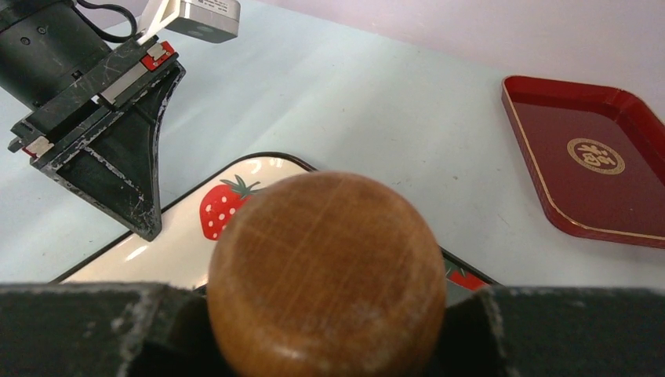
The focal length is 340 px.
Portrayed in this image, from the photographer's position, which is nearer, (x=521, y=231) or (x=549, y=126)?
(x=521, y=231)

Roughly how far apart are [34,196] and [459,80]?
0.468 meters

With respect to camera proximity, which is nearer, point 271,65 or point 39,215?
point 39,215

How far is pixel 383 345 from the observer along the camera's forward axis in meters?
0.053

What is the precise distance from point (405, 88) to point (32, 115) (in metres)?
0.360

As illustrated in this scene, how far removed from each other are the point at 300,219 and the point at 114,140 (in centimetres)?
19.5

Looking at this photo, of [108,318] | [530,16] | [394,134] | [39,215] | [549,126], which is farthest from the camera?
[530,16]

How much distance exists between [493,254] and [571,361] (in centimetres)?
25.0

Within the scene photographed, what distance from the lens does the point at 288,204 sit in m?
0.070

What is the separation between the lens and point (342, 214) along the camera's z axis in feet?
0.223

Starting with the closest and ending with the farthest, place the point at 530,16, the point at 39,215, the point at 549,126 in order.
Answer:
the point at 39,215 < the point at 549,126 < the point at 530,16

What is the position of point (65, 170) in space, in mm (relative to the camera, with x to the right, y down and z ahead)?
(-156, -12, 193)

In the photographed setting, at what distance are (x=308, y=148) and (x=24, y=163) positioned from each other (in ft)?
0.837

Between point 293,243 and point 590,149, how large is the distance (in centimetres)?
41.1

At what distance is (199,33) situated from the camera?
240mm

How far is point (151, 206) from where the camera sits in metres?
0.232

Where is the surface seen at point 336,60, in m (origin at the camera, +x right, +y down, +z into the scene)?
(0.001, -0.175, 0.457)

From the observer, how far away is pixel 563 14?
1.318ft

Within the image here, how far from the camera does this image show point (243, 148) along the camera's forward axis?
12.94 inches

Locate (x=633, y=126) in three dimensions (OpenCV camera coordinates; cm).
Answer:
(34.7, -7.3, 38.8)

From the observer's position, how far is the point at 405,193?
301 mm

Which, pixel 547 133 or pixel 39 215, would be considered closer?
pixel 39 215

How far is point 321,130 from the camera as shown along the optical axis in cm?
35.4
